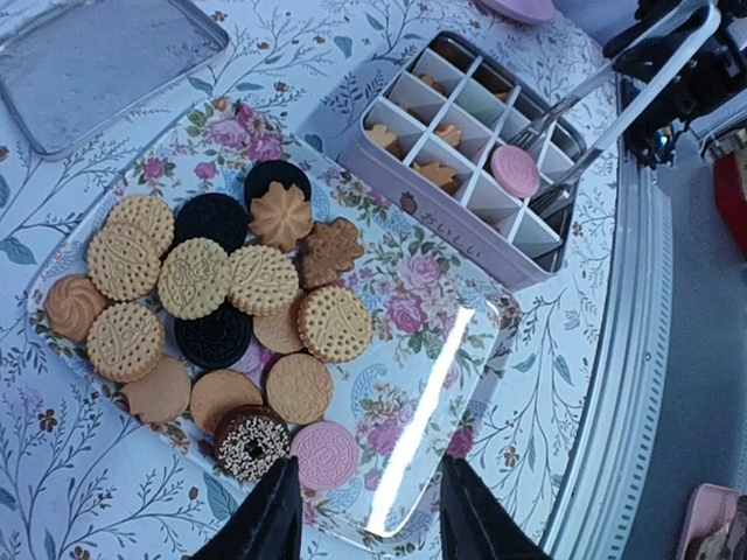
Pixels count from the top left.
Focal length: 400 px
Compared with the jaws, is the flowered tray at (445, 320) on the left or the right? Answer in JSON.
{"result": "right"}
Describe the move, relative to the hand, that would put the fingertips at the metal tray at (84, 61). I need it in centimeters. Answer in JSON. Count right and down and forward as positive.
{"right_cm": -24.3, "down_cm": -14.6, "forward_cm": 23.4}
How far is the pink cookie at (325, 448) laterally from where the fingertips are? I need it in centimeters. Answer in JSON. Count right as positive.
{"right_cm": -2.8}
